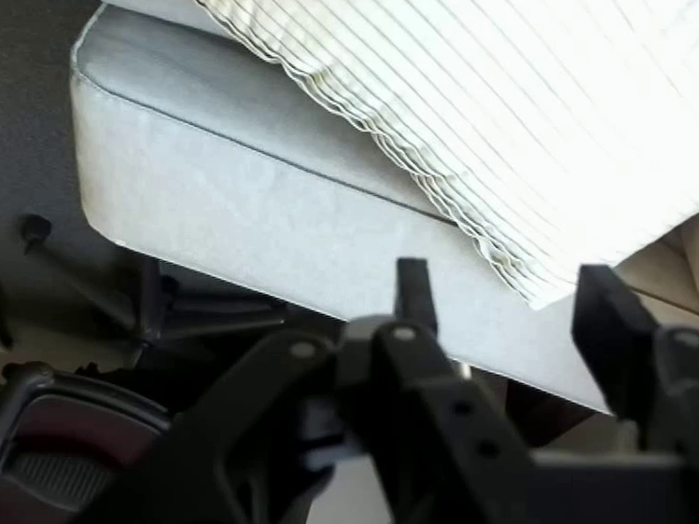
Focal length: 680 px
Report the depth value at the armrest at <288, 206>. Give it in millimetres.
617
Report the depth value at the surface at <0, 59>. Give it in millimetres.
1164
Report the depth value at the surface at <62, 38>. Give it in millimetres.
1116
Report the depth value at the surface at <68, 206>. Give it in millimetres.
1432
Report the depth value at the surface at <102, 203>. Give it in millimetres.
674
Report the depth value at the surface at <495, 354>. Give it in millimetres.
753
